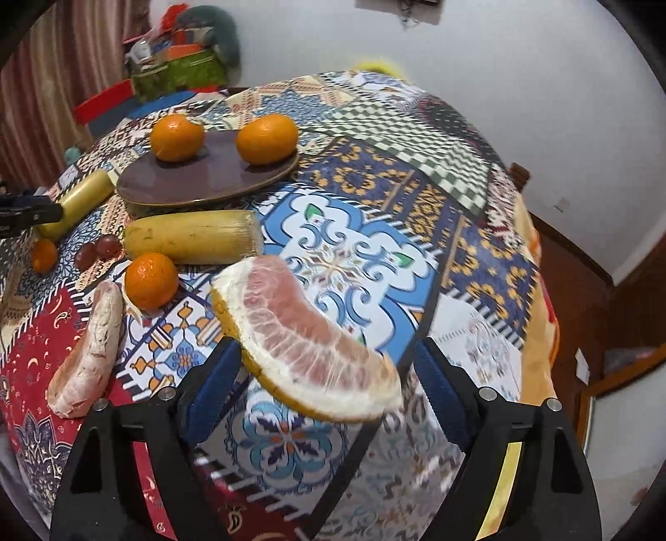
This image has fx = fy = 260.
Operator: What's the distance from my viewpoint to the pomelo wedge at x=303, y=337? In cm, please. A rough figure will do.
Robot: 12cm, roughly.
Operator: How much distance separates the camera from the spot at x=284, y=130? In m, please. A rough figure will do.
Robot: I'd estimate 0.21m.
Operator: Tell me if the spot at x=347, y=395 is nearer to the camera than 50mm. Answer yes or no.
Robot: no
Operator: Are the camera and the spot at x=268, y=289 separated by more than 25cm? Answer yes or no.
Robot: no
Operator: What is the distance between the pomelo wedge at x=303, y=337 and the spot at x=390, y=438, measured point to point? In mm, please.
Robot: Around 74mm.
